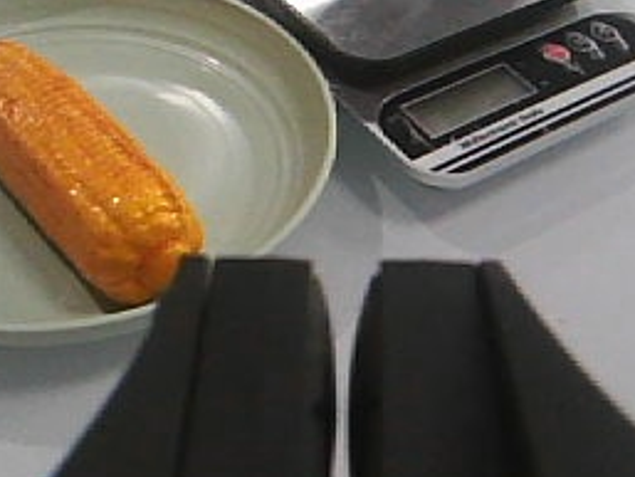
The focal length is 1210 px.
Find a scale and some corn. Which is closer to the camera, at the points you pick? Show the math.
Scale: pixel (460, 30), depth ~ 48.9 cm
Corn: pixel (109, 208), depth ~ 38.7 cm
Comparison: 38.7 < 48.9
Closer: corn
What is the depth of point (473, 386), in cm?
9.5
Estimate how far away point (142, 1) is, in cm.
51.9
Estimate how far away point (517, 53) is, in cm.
49.9
